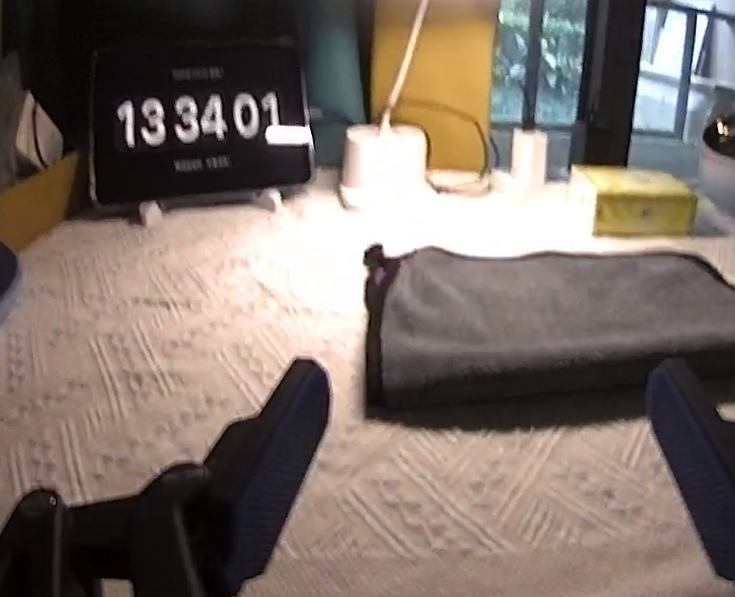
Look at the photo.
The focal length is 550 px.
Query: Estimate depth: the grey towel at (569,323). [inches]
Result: about 13.7 in
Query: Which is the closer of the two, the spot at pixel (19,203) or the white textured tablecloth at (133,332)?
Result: the white textured tablecloth at (133,332)
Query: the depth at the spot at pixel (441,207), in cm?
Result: about 58.2 cm
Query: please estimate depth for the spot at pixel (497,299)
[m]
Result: about 0.381 m
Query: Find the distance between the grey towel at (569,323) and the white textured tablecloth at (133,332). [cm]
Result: about 29.7 cm
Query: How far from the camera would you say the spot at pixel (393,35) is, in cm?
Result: about 55.6 cm
